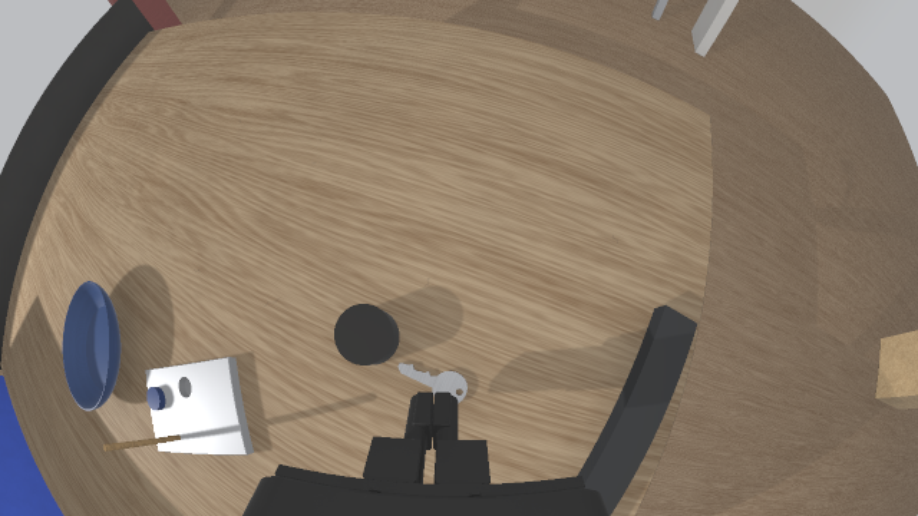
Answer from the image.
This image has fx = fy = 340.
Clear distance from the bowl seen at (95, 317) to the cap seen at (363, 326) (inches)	8.2
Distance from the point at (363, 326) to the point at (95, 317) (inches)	11.9
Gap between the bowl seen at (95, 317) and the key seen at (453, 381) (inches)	9.5
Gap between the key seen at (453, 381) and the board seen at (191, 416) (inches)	4.4
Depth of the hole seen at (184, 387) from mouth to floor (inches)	0.3
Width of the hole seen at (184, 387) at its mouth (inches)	0.6
